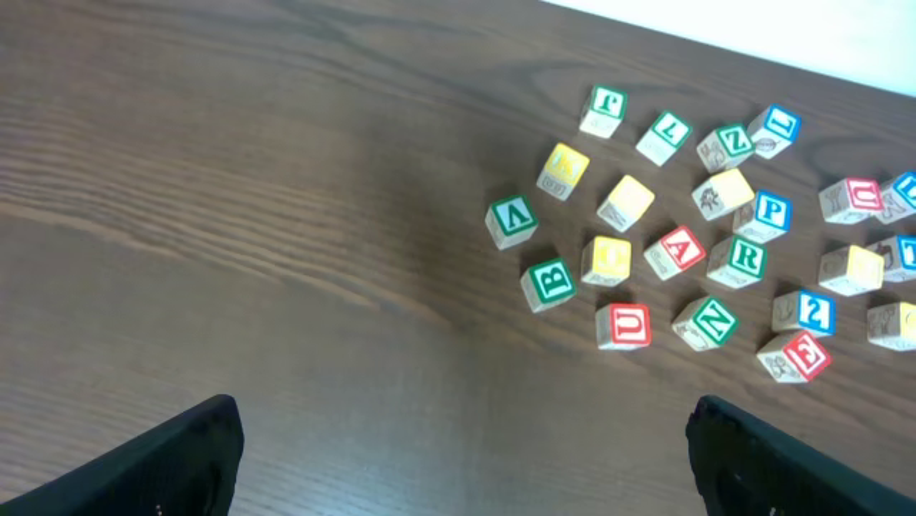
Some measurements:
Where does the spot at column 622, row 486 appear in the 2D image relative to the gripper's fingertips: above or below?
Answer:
below
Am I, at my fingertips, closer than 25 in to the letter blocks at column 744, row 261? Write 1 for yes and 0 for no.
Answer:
1
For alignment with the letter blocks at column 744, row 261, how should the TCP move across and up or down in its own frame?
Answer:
right: 9.0 in and down: 3.7 in
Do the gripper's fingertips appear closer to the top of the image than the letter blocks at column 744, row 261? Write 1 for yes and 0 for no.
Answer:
0
